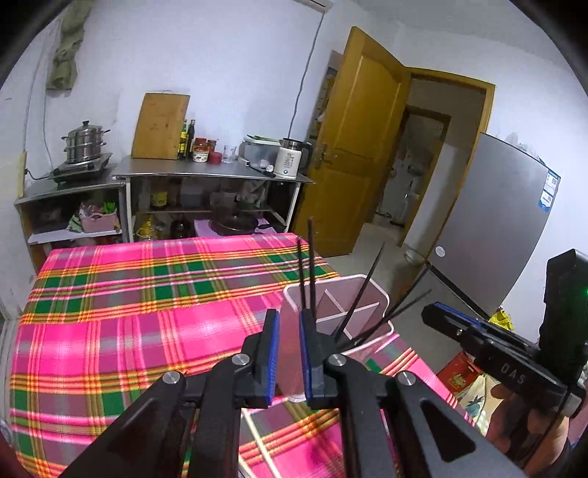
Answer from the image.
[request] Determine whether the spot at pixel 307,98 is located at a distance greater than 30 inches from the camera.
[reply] yes
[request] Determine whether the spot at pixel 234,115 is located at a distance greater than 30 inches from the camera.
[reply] yes
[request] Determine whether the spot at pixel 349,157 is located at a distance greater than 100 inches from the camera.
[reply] no
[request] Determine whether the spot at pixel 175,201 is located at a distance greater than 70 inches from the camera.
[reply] no
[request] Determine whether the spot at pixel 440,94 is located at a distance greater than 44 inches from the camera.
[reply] yes
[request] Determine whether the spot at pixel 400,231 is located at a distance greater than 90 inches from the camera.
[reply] yes
